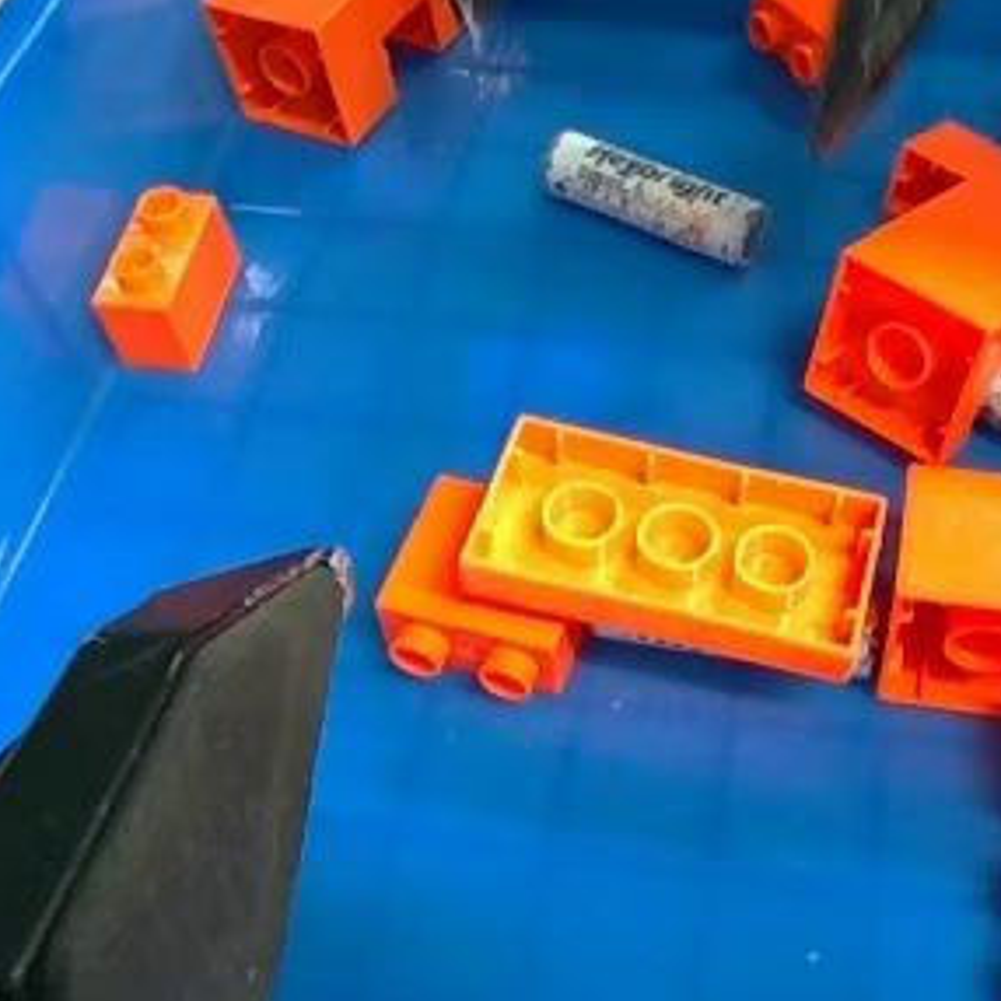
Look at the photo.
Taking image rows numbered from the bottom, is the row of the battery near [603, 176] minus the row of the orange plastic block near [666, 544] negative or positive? positive
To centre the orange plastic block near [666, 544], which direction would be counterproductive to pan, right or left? left
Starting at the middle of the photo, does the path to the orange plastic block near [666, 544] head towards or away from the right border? towards
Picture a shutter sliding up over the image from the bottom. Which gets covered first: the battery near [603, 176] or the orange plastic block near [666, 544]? the orange plastic block
